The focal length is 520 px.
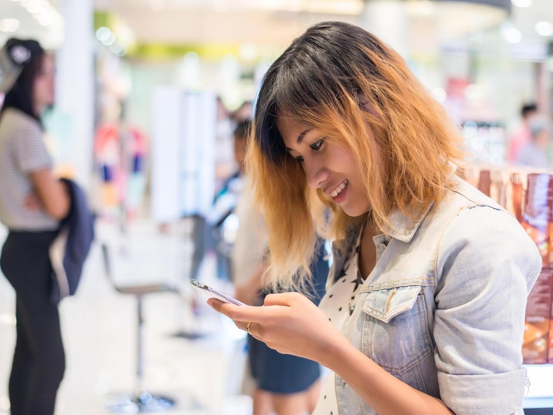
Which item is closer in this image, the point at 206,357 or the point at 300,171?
the point at 300,171

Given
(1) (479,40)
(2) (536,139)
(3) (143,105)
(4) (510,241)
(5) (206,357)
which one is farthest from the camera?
(3) (143,105)

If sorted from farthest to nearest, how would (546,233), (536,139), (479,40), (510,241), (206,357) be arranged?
1. (479,40)
2. (536,139)
3. (206,357)
4. (546,233)
5. (510,241)

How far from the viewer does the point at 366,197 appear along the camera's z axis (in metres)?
1.13

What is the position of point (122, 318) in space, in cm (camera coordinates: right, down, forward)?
(-143, 103, 487)

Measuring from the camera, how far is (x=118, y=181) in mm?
9087

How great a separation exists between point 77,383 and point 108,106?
7.11 m

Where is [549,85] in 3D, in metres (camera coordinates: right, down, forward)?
(5.54, -2.47, 10.48)

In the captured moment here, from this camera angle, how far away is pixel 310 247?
1392 mm

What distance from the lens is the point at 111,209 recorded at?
9.75 m

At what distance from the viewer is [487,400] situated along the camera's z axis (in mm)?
875

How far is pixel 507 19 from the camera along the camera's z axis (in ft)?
30.7

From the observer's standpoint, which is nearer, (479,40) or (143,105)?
(479,40)

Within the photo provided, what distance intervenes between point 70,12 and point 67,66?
0.75m

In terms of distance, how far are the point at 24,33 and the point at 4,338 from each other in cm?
123

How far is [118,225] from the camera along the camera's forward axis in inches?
360

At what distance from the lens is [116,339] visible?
4.27m

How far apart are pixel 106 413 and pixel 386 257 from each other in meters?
2.59

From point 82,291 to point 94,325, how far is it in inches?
41.7

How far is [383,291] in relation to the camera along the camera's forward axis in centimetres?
102

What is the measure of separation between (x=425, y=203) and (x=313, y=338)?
0.34 metres

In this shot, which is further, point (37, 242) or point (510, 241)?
point (37, 242)

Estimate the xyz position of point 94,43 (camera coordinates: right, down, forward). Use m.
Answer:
(-3.04, -2.72, 8.74)
